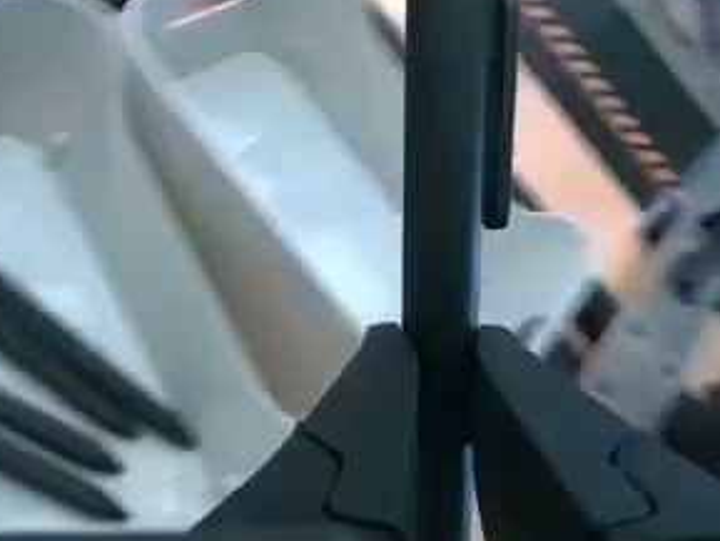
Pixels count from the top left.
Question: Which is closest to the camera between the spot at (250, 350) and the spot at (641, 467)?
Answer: the spot at (641, 467)

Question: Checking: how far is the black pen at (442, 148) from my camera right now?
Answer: 0.097 meters

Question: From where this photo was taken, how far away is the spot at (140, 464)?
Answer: 0.288 meters

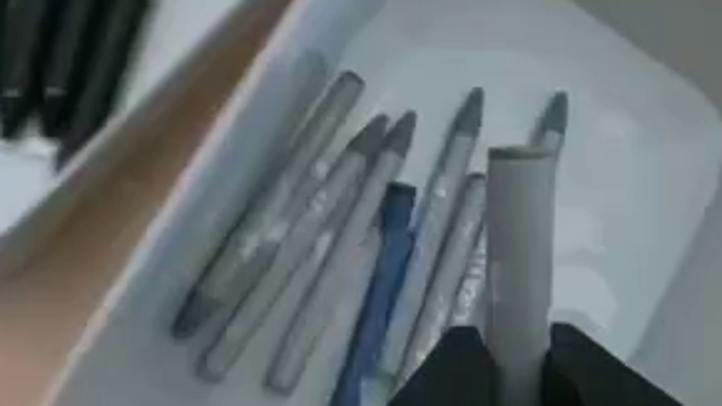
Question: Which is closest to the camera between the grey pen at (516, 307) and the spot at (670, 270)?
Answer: the grey pen at (516, 307)

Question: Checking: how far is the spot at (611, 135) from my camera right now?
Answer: 0.248 meters

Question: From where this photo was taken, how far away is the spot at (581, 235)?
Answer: 0.244 meters

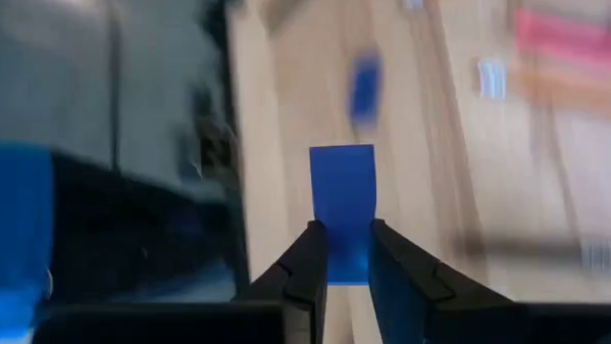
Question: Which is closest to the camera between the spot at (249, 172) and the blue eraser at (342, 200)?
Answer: the blue eraser at (342, 200)

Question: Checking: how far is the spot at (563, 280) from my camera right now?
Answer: 0.173 meters

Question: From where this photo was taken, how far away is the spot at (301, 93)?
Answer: 0.273 meters

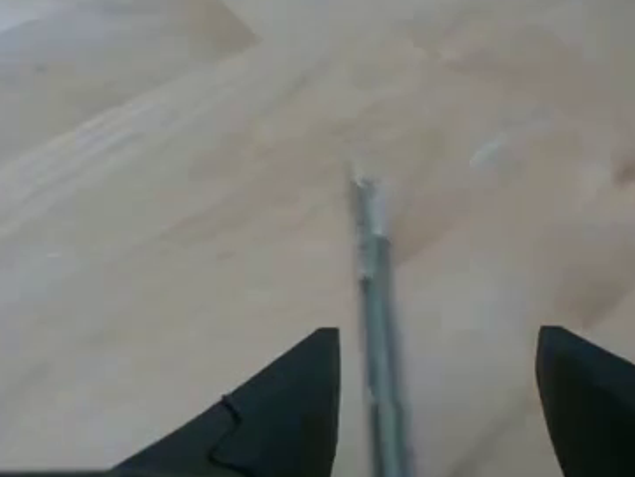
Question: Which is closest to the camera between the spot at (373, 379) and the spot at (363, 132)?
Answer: the spot at (373, 379)

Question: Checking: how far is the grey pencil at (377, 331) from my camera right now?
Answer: 0.145 meters

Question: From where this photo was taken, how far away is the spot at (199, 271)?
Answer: 0.152 meters

